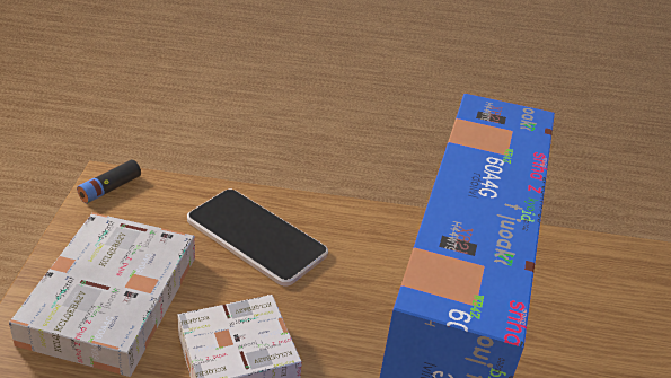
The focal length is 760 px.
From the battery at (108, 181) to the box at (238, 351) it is 280 millimetres.
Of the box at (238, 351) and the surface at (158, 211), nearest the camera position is the box at (238, 351).
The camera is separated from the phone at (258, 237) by 764 millimetres.
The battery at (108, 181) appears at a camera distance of 798 millimetres.
